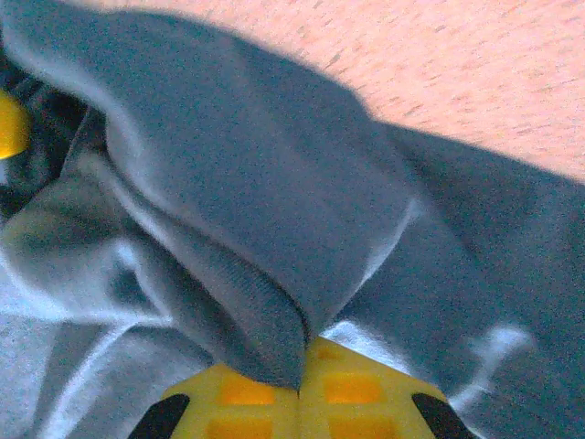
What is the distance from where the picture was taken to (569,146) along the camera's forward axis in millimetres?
189

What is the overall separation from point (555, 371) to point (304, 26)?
0.738 feet

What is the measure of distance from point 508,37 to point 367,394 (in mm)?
221

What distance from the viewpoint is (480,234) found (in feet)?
0.59

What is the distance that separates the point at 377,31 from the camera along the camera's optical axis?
8.34 inches

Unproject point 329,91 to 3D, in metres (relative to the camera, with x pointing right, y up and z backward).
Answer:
(0.020, 0.073, -0.196)

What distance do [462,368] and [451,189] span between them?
8.7 centimetres

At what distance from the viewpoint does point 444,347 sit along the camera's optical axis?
0.534ft

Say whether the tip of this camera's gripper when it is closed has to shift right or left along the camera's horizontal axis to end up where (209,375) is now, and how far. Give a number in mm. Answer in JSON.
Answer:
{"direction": "left", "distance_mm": 18}

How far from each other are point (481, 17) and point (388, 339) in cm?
19.1

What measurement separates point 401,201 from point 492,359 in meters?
0.08

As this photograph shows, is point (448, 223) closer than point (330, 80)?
Yes

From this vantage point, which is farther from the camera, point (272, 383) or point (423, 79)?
point (423, 79)

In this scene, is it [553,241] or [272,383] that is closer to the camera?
[272,383]

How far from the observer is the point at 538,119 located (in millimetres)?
193

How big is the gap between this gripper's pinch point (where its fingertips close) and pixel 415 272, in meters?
0.10

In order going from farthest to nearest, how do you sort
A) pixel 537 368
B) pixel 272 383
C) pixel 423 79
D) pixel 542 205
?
1. pixel 423 79
2. pixel 542 205
3. pixel 537 368
4. pixel 272 383

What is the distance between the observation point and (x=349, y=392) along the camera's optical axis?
7.2 cm

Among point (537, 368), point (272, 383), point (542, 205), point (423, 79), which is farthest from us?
point (423, 79)

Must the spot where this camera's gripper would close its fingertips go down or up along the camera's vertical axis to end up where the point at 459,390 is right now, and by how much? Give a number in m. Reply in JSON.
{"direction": "down", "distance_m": 0.041}

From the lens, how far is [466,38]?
0.20 meters

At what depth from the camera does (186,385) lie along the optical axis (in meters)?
0.07

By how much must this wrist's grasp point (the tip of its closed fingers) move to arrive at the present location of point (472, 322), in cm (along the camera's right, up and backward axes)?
(8.2, -1.2, -7.3)

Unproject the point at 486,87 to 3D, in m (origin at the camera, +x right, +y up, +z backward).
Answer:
(0.108, 0.076, -0.199)

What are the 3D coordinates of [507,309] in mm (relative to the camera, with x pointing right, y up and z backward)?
(101, -41, -167)

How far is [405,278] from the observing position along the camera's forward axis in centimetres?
16.8

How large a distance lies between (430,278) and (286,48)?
0.511 feet
